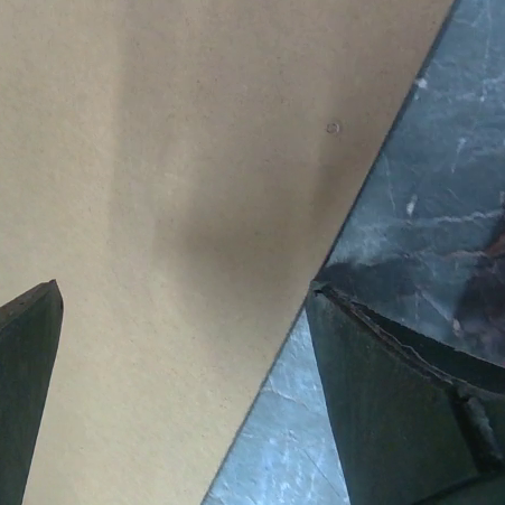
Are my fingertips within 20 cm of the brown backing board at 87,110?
yes

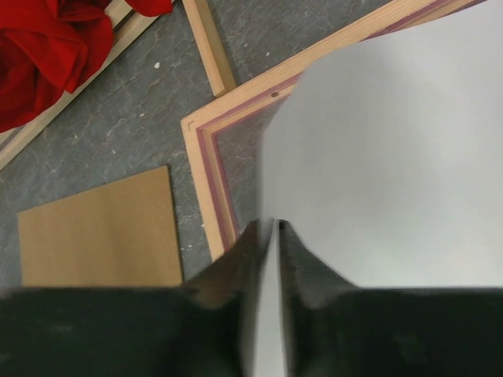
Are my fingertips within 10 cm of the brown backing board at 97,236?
no

